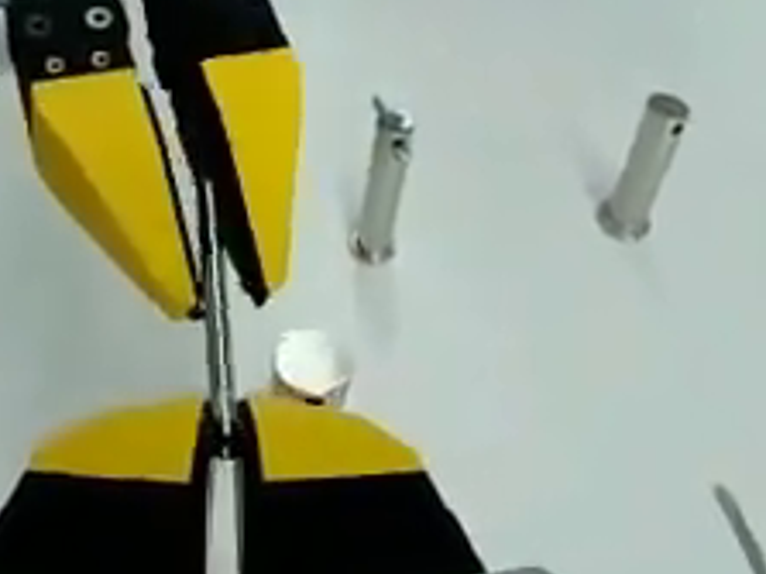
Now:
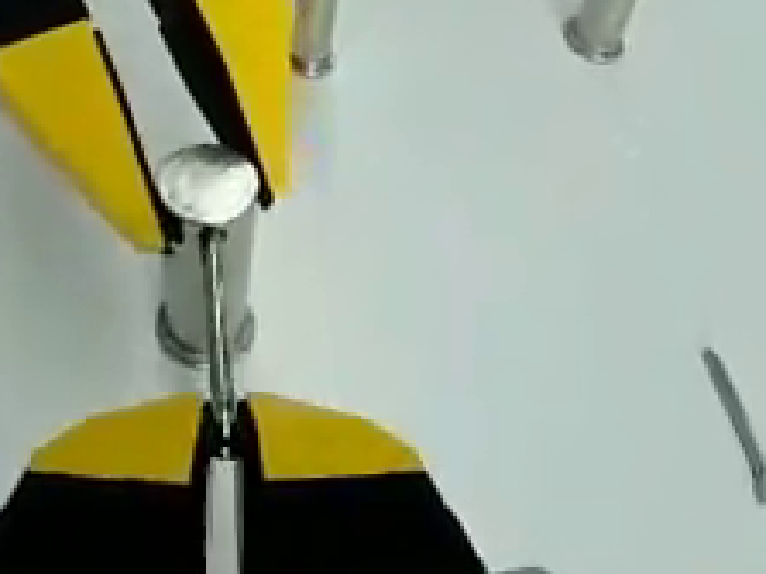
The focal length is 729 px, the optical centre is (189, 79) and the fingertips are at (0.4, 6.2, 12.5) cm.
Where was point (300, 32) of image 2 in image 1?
[365, 222]
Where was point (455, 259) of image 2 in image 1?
[498, 419]
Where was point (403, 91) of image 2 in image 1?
[453, 271]
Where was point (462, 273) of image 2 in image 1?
[504, 431]
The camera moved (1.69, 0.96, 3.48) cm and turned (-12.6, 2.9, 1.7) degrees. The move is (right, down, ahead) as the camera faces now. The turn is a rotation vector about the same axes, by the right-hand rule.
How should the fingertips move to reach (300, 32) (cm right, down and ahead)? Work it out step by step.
Same point in image 1: (365, 222)
Lens distortion: too large to triangulate
Estimated depth: about 24.3 cm
Right of the camera = (x - centre x) * depth / focal length = (300 - 189) * 24.3 / 729 = 3.7 cm
Down from the camera = (y - centre y) * depth / focal length = (32 - 79) * 24.3 / 729 = -1.6 cm
From the fingertips = (right, down, depth) - fingertips = (3.7, -1.6, 24.3) - (0.4, 6.2, 12.5) = (3.3, -7.8, 11.8) cm
Between the fingers? no
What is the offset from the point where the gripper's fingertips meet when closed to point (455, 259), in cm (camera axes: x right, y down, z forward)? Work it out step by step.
Same point in image 1: (498, 419)
Lens distortion: too large to triangulate
Estimated depth: about 19.7 cm
Right of the camera: about 7.7 cm
Down from the camera: about 5.2 cm
From the fingertips = (right, down, depth) - fingertips = (7.7, 5.2, 19.7) - (0.4, 6.2, 12.5) = (7.3, -1.0, 7.2) cm
Between the fingers? no
